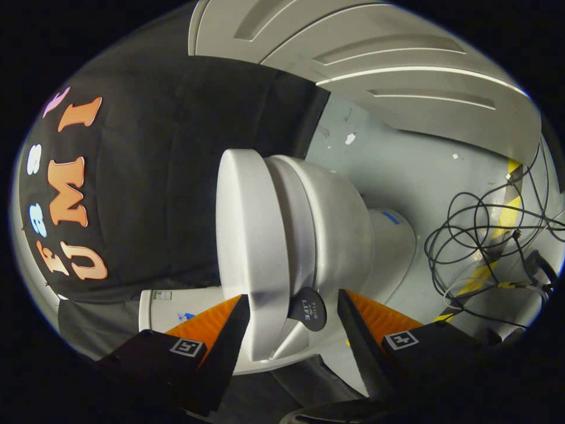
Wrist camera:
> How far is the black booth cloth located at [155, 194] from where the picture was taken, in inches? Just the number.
34.7
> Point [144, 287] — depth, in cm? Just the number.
102.6
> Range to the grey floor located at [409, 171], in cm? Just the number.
43.7
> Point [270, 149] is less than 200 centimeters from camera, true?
Yes.
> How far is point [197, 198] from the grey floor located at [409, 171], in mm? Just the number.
1052
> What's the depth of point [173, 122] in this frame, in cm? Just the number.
75.2
